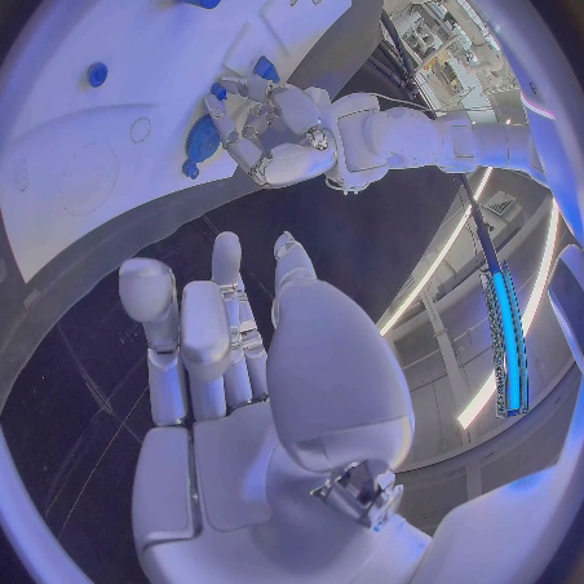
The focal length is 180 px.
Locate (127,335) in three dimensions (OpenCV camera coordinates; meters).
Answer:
(-0.649, 0.135, 0.491)

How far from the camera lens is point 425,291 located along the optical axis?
226.1cm

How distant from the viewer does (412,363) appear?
221.9cm

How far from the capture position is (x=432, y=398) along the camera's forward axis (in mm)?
1736

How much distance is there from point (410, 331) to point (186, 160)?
10.257 feet

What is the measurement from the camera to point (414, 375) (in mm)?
2140

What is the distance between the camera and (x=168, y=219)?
0.258 meters

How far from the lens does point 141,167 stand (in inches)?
5.32

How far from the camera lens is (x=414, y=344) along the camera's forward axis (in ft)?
7.578

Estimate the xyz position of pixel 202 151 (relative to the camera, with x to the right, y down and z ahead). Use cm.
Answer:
(-12.3, -15.8, 19.4)

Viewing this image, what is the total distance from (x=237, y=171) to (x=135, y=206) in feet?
0.892

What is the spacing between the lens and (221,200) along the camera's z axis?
0.417 metres

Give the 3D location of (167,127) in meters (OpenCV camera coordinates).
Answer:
(-0.137, -0.150, 0.131)

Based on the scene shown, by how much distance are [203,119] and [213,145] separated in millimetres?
38

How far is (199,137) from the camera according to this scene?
0.577 feet
